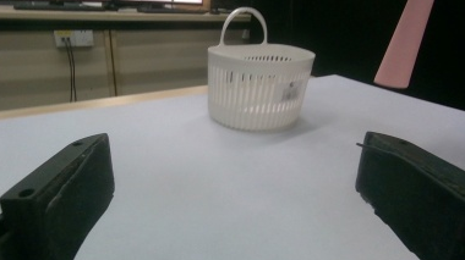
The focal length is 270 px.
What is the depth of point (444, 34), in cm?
79.8
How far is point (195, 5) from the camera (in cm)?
185.7
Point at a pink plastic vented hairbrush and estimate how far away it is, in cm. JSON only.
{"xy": [395, 68], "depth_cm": 26.3}
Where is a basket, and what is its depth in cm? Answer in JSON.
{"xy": [258, 73], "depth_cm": 32.8}
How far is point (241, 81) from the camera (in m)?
0.34
